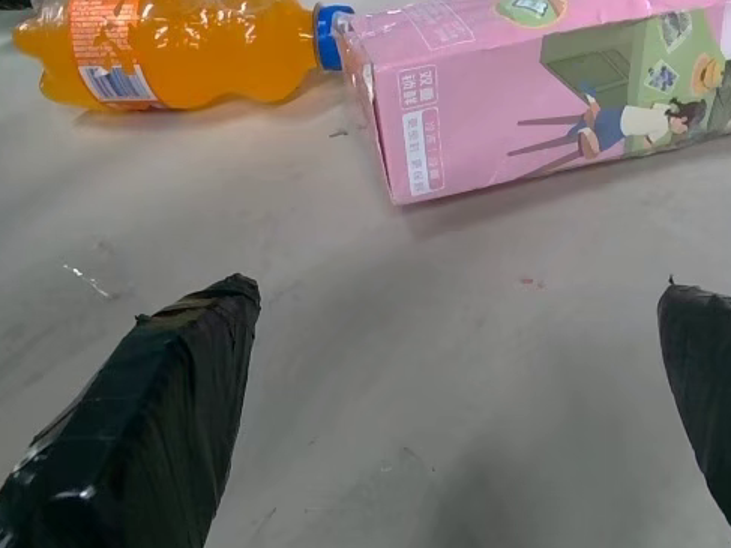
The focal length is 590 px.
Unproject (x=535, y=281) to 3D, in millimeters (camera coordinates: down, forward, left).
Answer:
(2, 184, -54)

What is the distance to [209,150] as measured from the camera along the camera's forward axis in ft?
0.878

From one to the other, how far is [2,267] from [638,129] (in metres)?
0.246

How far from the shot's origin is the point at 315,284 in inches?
7.84

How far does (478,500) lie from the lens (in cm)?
14.0

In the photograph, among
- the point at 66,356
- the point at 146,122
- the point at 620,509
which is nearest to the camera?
the point at 620,509

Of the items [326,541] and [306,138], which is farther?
[306,138]

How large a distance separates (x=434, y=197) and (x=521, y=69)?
0.052m

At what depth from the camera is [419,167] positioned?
0.661 ft

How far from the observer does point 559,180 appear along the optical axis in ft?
0.709

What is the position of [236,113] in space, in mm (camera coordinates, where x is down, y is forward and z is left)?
(-78, 287, 62)

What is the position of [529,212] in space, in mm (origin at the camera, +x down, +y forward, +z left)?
(-22, 206, -58)

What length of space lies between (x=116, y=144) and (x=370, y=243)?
0.150 meters

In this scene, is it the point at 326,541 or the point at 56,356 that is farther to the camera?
the point at 56,356

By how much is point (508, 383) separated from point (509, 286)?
36 mm

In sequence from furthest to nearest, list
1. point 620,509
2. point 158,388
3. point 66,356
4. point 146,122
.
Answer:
1. point 146,122
2. point 66,356
3. point 620,509
4. point 158,388

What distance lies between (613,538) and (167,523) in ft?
0.331

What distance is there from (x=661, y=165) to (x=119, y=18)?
0.236 metres

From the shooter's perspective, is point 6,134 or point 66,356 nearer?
point 66,356

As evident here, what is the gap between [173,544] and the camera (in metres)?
0.070

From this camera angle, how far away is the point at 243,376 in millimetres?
97

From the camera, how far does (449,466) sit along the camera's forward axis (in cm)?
14.7

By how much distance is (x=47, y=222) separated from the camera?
0.814ft
